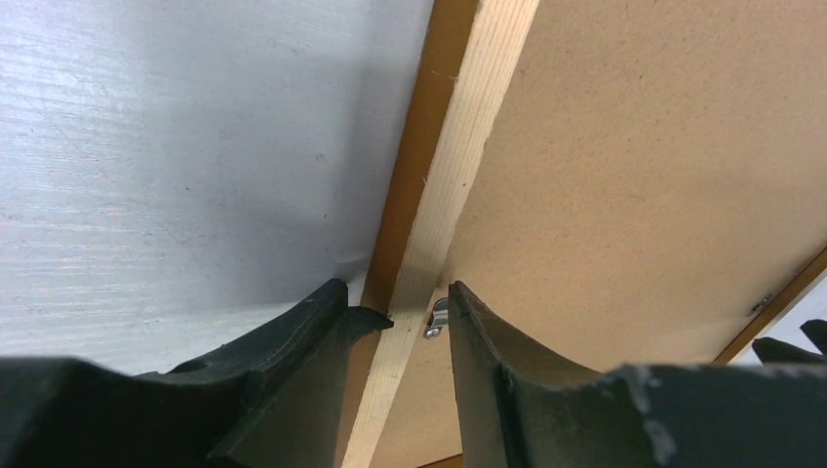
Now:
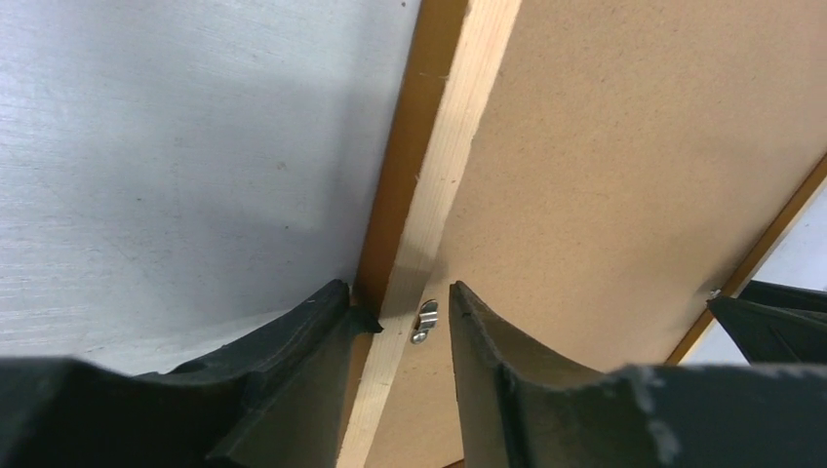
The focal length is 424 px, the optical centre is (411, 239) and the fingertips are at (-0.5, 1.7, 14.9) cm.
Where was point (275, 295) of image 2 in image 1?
[314, 280]
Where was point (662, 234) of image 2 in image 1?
[707, 238]
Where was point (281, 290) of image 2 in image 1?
[320, 274]
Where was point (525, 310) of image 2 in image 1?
[547, 310]
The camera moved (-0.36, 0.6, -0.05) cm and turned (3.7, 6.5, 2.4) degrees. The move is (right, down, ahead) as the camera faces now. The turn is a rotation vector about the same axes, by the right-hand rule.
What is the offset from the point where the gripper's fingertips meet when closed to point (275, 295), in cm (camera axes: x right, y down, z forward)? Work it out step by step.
Same point in image 1: (314, 280)
Lens distortion: small
With the camera's turn undone = (314, 280) rotated by (-3.7, -6.5, -2.4) degrees = (263, 315)
Shift in y = 315 - 295 = 20 px
Pixels from centre = 315 - 239 = 76 px
Depth = (focal length * move down - pixels from centre * move ahead) / shift = (424 * 0.6 - 76 * (-0.05)) / 20 = (254.4 - (-3.8)) / 20 = 258.2 / 20 = 12.9 cm
Right of the camera = (x - centre x) * depth / focal length = (275 - 411) * 12.9 / 424 = -4.1 cm
Down from the camera = (y - centre y) * depth / focal length = (295 - 239) * 12.9 / 424 = 1.7 cm
Offset = (right, down, depth) - fingertips = (-4.1, 1.7, 12.9) - (-0.5, 1.7, 14.9) = (-3.6, 0.0, -2.0) cm
Is that point where the fingertips would close? maybe
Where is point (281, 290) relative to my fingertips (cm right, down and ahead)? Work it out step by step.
Same point in image 1: (320, 274)
Lens distortion: small
With the camera's turn undone = (320, 274) rotated by (-3.7, -6.5, -2.4) degrees = (269, 308)
Shift in y = 308 - 290 = 18 px
Pixels from centre = 308 - 239 = 69 px
Depth = (focal length * move down - pixels from centre * move ahead) / shift = (424 * 0.6 - 69 * (-0.05)) / 18 = (254.4 - (-3.45)) / 18 = 257.85 / 18 = 14.3 cm
Right of the camera = (x - centre x) * depth / focal length = (281 - 411) * 14.3 / 424 = -4.4 cm
Down from the camera = (y - centre y) * depth / focal length = (290 - 239) * 14.3 / 424 = 1.7 cm
Offset = (right, down, depth) - fingertips = (-4.4, 1.7, 14.3) - (-0.5, 1.7, 14.9) = (-3.9, 0.0, -0.6) cm
Is that point where the fingertips would close? maybe
